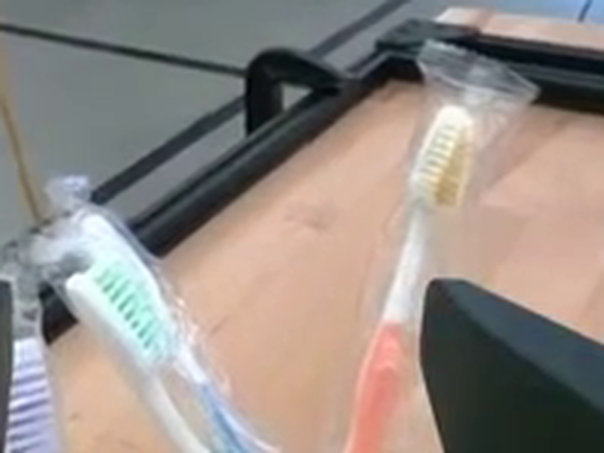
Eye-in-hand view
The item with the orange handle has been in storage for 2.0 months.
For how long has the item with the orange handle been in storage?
2.0 months.

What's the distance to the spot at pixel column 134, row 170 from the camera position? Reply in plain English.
The camera depth at the spot at pixel column 134, row 170 is 2422 mm.

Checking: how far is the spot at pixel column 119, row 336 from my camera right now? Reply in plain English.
The range from the camera to the spot at pixel column 119, row 336 is 216 mm.

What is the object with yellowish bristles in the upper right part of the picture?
A toothbrush in clear plastic wrapping.

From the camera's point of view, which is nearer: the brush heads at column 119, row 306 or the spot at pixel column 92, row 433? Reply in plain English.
Depth-wise, of the brush heads at column 119, row 306 and the spot at pixel column 92, row 433, the nearer is the brush heads at column 119, row 306.

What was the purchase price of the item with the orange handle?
The photo cannot show that.

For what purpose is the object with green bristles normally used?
It is normally used for cleaning teeth.

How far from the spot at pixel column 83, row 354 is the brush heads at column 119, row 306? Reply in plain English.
The Euclidean distance from the brush heads at column 119, row 306 to the spot at pixel column 83, row 354 measures 259 mm.

